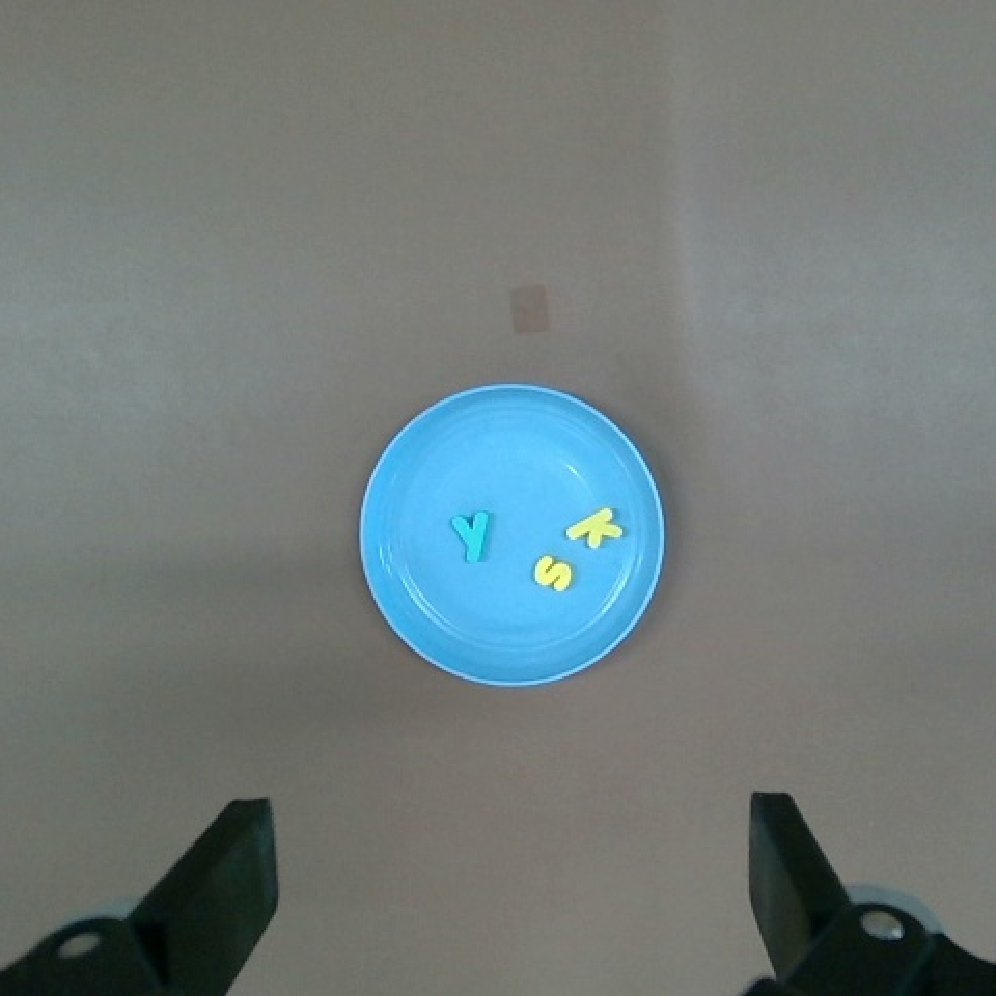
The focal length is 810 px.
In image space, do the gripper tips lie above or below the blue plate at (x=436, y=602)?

Below

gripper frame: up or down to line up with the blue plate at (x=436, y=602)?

Down

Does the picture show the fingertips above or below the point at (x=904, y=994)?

Above

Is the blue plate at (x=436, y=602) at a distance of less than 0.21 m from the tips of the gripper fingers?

Nope

